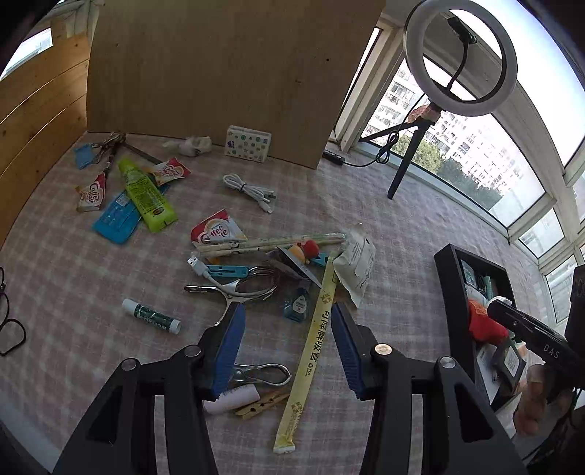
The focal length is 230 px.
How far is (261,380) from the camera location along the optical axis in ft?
0.65

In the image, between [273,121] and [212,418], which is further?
[273,121]

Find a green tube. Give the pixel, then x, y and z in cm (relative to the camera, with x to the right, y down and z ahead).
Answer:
[146,194], at (-19.9, -7.6, 26.3)

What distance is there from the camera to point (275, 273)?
263 mm

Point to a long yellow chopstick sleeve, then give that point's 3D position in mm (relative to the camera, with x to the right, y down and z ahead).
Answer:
(314,351), at (27, 109, 218)

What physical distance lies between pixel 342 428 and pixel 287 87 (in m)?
0.48

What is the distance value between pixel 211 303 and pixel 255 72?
346mm

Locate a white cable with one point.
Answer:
(249, 190)

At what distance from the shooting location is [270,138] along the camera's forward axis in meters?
0.34

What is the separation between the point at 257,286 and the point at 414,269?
26.8cm

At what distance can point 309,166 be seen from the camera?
39.8 cm

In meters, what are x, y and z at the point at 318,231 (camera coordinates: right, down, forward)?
(0.043, -0.024, 0.326)

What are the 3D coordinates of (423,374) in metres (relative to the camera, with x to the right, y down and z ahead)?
(0.050, 0.047, 0.062)

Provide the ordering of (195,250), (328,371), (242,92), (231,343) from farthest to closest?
1. (242,92)
2. (195,250)
3. (328,371)
4. (231,343)

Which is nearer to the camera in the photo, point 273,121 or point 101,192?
point 101,192

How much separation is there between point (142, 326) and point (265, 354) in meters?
0.14

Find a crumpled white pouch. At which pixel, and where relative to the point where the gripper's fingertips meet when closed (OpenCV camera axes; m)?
(357, 263), offset (0.085, -0.015, 0.139)

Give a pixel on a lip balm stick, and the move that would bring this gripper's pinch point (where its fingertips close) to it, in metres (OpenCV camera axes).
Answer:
(152, 316), offset (-0.138, 0.035, 0.059)

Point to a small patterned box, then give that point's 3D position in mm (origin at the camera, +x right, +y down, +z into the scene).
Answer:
(249, 143), at (-65, -171, 337)

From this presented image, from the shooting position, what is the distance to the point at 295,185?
36.6 centimetres

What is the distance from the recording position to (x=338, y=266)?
258mm

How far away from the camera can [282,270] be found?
260 mm

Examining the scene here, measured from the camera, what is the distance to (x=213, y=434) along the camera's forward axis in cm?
15.5
